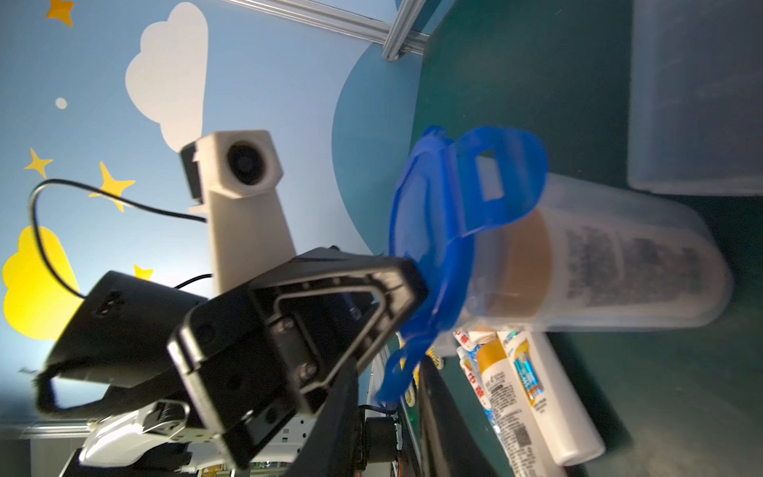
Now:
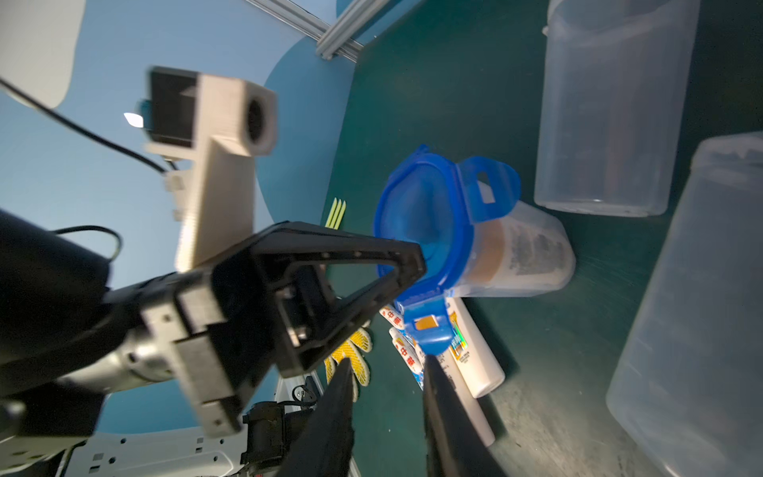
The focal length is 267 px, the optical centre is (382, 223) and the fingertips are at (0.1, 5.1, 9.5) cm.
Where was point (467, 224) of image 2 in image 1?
[460, 234]
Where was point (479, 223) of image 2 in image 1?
[480, 231]
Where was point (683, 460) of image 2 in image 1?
out of view
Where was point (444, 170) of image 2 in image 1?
[438, 157]
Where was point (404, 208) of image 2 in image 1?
[410, 216]
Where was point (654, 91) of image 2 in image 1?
out of view
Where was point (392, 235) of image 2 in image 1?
[403, 253]
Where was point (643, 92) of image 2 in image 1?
out of view
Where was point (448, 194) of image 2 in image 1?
[440, 192]
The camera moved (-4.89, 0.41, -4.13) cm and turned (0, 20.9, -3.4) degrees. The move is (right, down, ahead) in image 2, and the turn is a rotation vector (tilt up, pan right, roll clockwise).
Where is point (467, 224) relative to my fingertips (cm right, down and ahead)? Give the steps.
Match in image 1: (460, 234)
Lens distortion: small
With the camera's turn undone = (460, 234) rotated by (0, -20.9, 3.4) degrees = (360, 235)
Shift in x = 360 - 467 = -107 px
Pixels from centre = 360 - 382 = -22 px
Depth = (focal length * move right - pixels from centre * move ahead) / shift = (267 * (-4.89) - (-22) * (-4.13)) / (-107) = (-1305.63 - 90.86) / (-107) = -1396.49 / (-107) = 13.1 cm
Right of the camera = (x - centre x) * depth / focal length = (467 - 382) * 13.1 / 267 = 4.2 cm
Down from the camera = (y - centre y) * depth / focal length = (224 - 223) * 13.1 / 267 = 0.0 cm
Offset = (right, down, depth) - fingertips = (4.2, 0.0, 13.1) - (0.1, 5.1, 9.5) = (4.1, -5.1, 3.6) cm
Between the fingers? no
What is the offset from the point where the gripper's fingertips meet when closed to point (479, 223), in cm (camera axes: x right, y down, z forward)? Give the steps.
Match in image 1: (480, 231)
Lens distortion: small
With the camera's turn undone = (480, 231) rotated by (0, -20.9, 3.4) degrees = (378, 233)
Shift in x = 378 - 479 = -101 px
Pixels from centre = 378 - 382 = -4 px
Depth = (focal length * move right - pixels from centre * move ahead) / shift = (267 * (-4.89) - (-4) * (-4.13)) / (-101) = (-1305.63 - 16.52) / (-101) = -1322.15 / (-101) = 13.1 cm
Right of the camera = (x - centre x) * depth / focal length = (479 - 382) * 13.1 / 267 = 4.8 cm
Down from the camera = (y - centre y) * depth / focal length = (223 - 223) * 13.1 / 267 = 0.0 cm
Offset = (right, down, depth) - fingertips = (4.8, 0.0, 13.1) - (0.1, 5.1, 9.5) = (4.7, -5.1, 3.6) cm
Between the fingers? no
